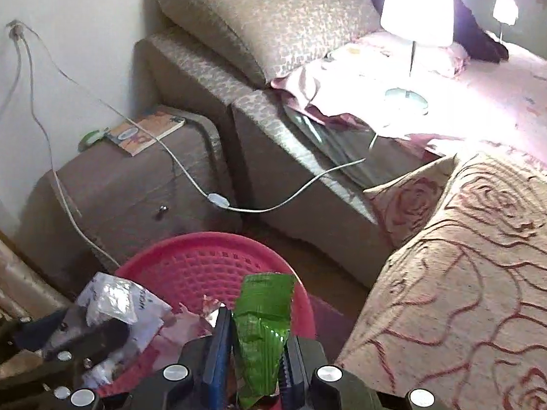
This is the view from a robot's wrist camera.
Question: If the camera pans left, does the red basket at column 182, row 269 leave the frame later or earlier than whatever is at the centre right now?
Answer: Later

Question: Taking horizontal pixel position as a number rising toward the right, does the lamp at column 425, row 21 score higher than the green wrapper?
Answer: Yes

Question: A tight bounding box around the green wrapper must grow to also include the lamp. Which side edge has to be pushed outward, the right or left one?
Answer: Right

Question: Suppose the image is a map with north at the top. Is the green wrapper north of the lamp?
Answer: No

